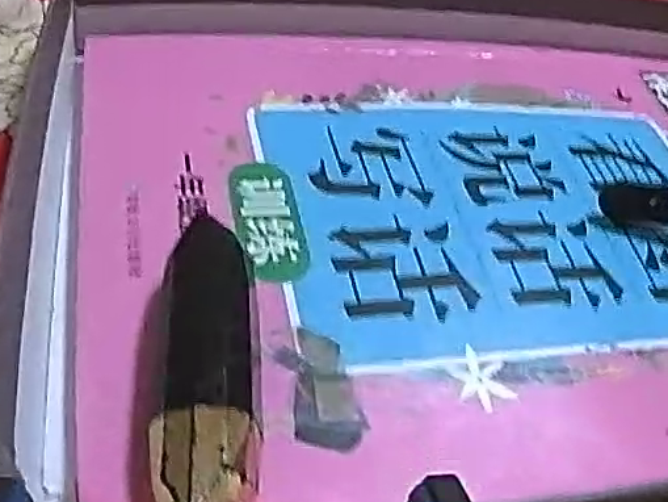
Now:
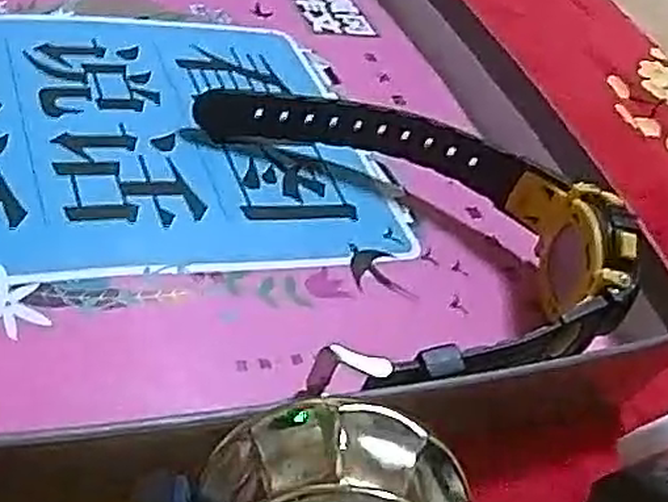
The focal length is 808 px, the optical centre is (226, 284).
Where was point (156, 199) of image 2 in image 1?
[583, 282]
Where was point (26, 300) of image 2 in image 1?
[495, 377]
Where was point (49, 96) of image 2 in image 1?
[472, 185]
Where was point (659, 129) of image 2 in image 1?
out of view
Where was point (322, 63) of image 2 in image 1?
out of view
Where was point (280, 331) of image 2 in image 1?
out of view
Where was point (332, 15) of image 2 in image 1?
out of view
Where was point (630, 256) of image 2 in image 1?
out of view
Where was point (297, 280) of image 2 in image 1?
out of view
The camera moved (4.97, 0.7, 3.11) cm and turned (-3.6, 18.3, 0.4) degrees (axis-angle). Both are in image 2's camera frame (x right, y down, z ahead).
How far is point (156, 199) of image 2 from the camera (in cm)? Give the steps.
Match in image 1: (583, 282)
Lens distortion: too large to triangulate
Depth by eye ≈ 21.8 cm
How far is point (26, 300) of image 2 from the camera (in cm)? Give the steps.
Match in image 1: (495, 377)
Lens distortion: too large to triangulate
Depth by eye ≈ 18.4 cm
